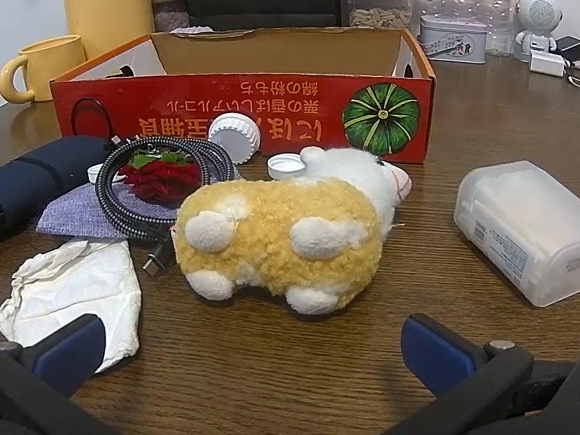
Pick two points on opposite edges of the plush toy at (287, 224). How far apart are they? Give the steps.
Actual size ≈ 9.6 cm
Opposite edges: (179, 208), (383, 239)
Size in the image = sqrt((383 - 179)^2 + (239 - 208)^2) = 206 px
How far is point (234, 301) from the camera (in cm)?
23.3
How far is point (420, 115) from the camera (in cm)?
32.8
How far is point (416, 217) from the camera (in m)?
0.288
